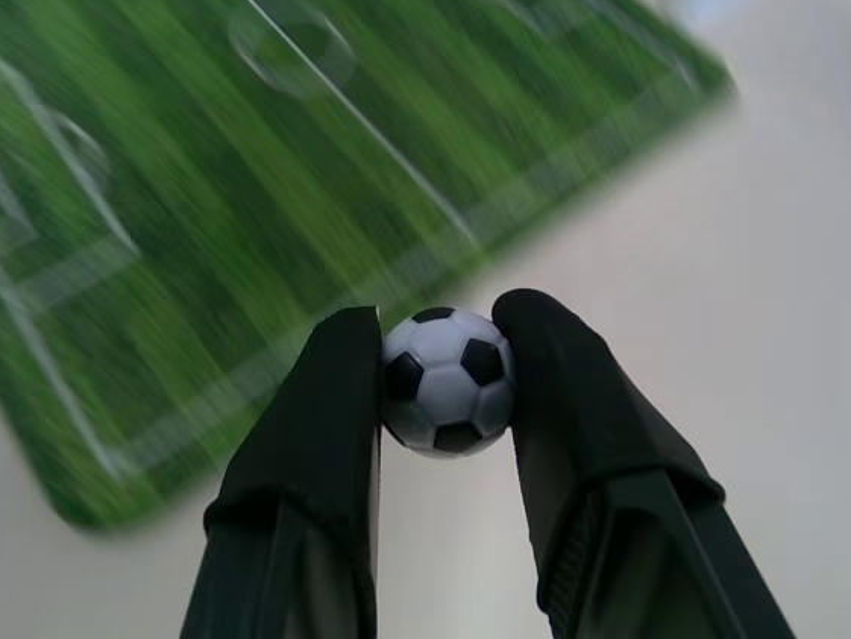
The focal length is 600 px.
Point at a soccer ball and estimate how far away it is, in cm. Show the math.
Location: (449, 380)
Edges: (449, 307), (449, 457)
Size in the image = 457 - 307 = 150 px
Actual size ~ 2.1 cm
Depth = focal length * actual size / size in the image = 600 * 2.1 / 150 = 8.4 cm
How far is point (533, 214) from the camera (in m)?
0.17
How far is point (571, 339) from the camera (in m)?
0.08
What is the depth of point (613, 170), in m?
0.18
